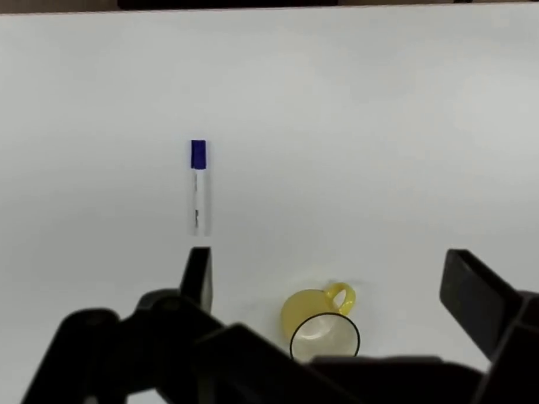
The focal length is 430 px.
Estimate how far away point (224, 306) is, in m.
0.63
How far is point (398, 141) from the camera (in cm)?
59.9
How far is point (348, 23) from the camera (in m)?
0.55
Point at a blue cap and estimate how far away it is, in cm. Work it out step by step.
Position in the image: (198, 142)
Edges: (198, 140), (198, 169)
Apparent size = 169 − 140 = 29 px
Physical size ≈ 3.8 cm
Depth = focal length × physical size ÷ apparent size = 430 × 3.8 ÷ 29 = 56.3 cm
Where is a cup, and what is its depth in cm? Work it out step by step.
Position in the image: (320, 332)
Edges: (282, 326), (349, 318)
Apparent size = √((349 − 282)² + (326 − 318)²) = 67 px
Physical size ≈ 9.5 cm
Depth = focal length × physical size ÷ apparent size = 430 × 9.5 ÷ 67 = 61.0 cm
